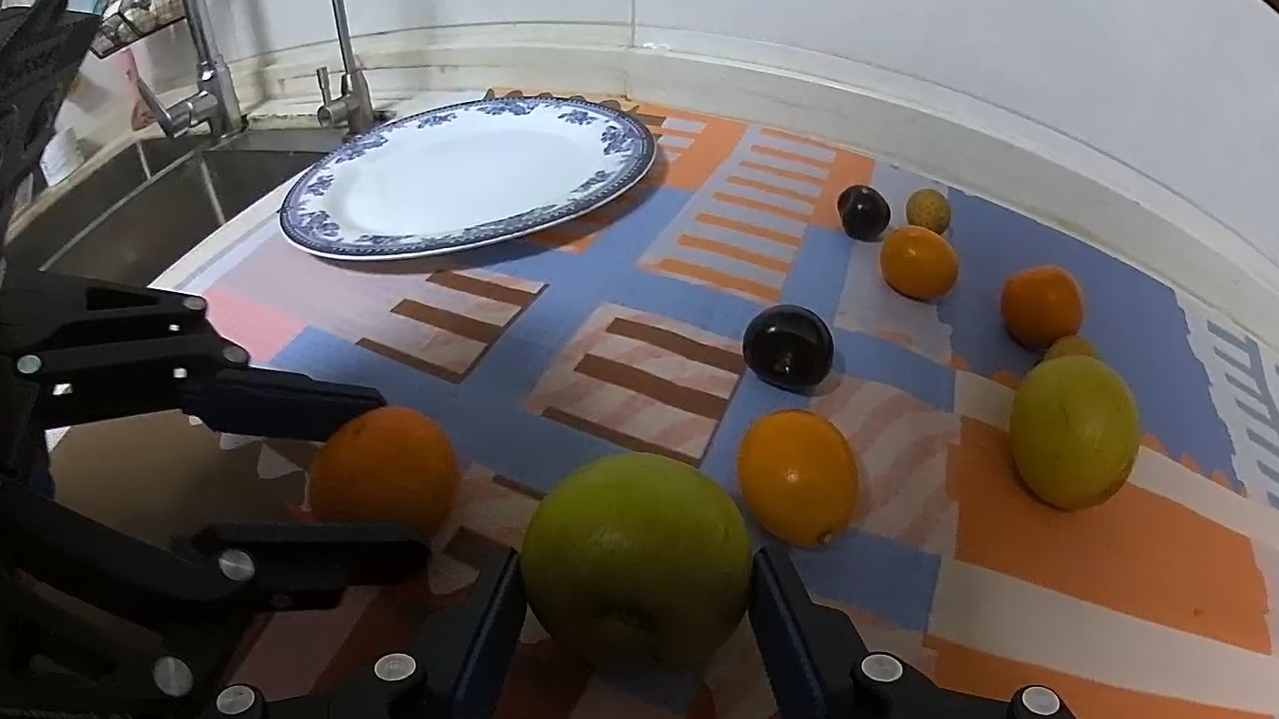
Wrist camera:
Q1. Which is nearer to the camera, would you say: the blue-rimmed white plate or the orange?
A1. The orange.

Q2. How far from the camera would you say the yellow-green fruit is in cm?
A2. 13.2 cm.

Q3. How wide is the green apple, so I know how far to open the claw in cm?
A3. 4.7 cm.

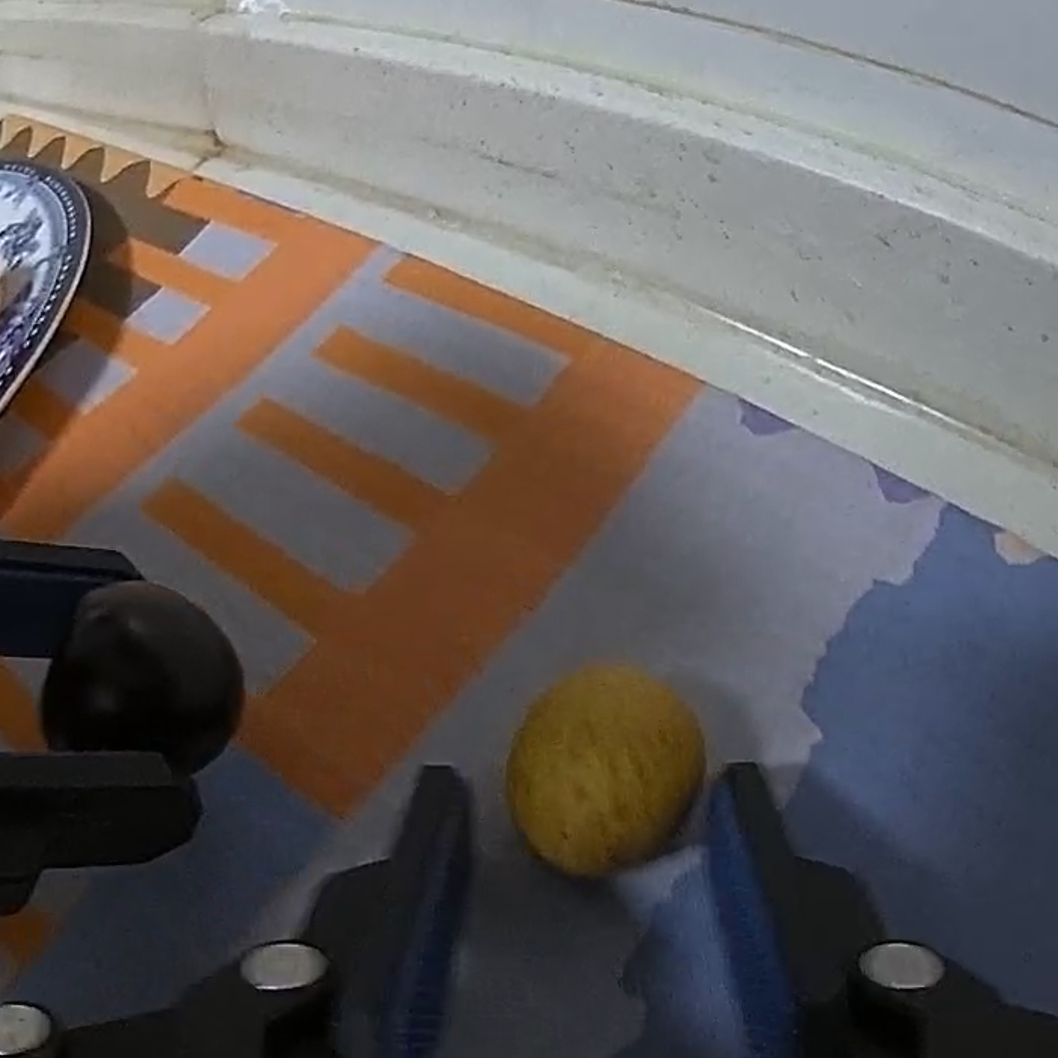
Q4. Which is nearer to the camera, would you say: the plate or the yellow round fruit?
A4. The yellow round fruit.

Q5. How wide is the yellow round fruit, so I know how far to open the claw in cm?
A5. 2.5 cm.

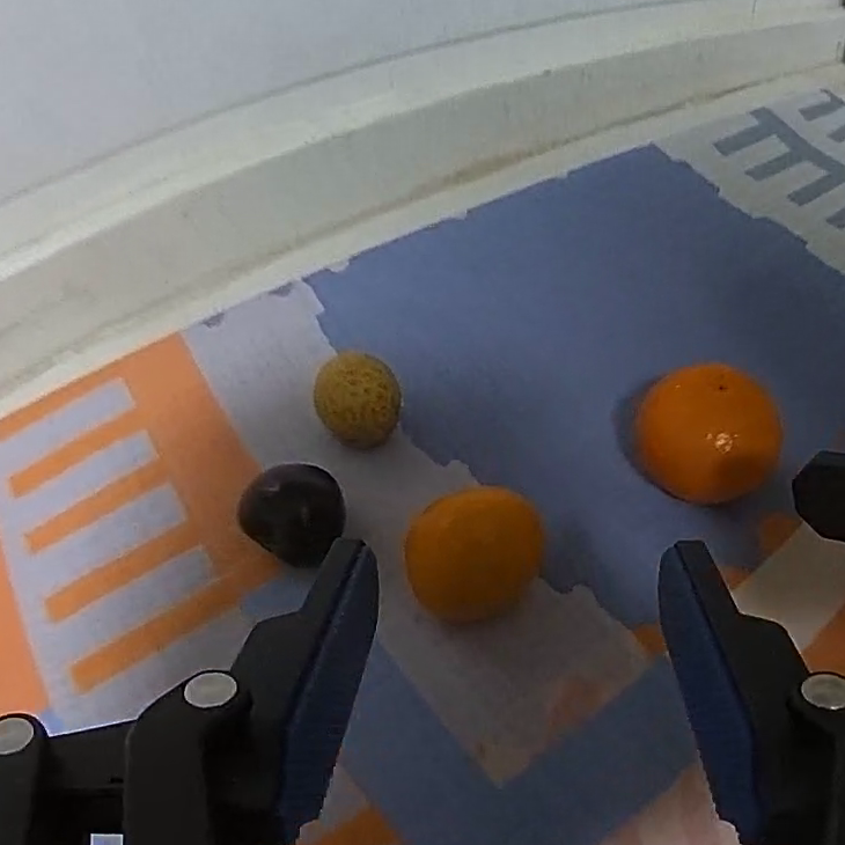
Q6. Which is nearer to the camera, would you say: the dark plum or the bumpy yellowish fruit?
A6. The dark plum.

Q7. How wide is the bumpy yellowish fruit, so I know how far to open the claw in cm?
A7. 2.6 cm.

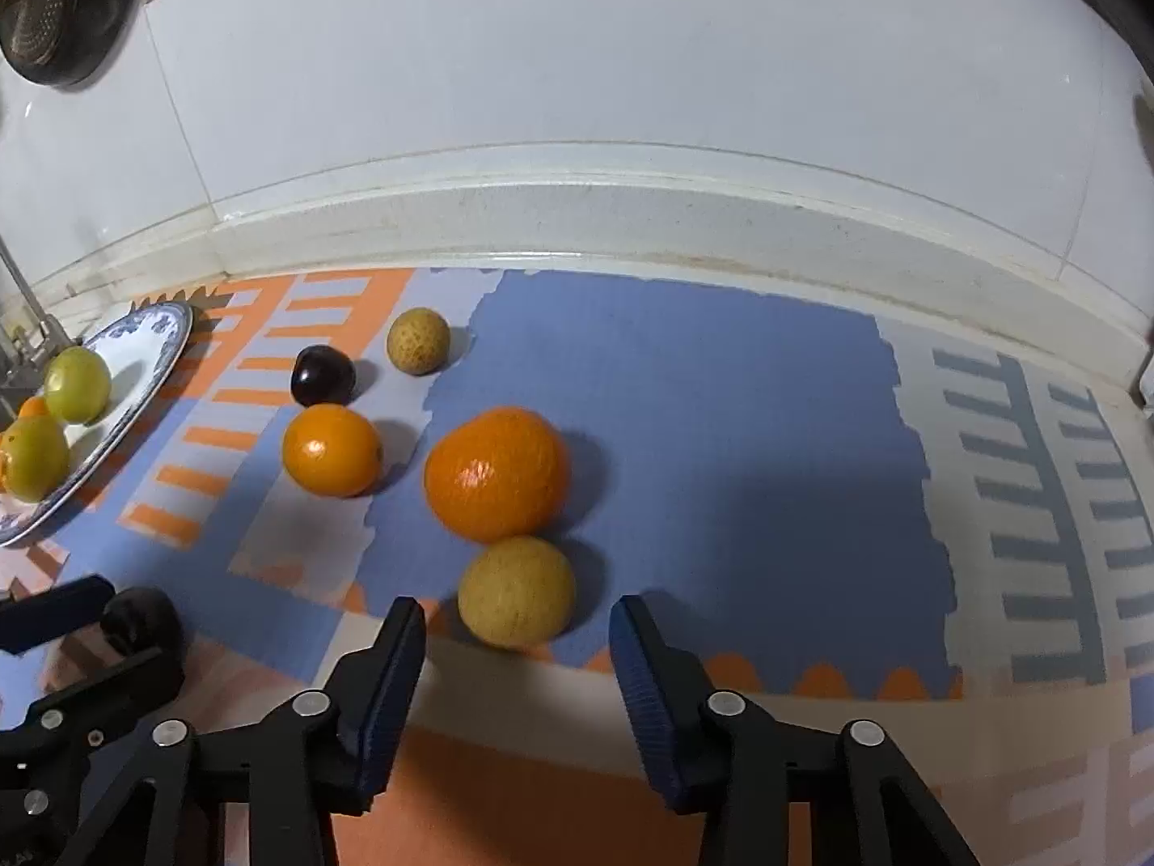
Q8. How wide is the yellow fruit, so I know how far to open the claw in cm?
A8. 2.9 cm.

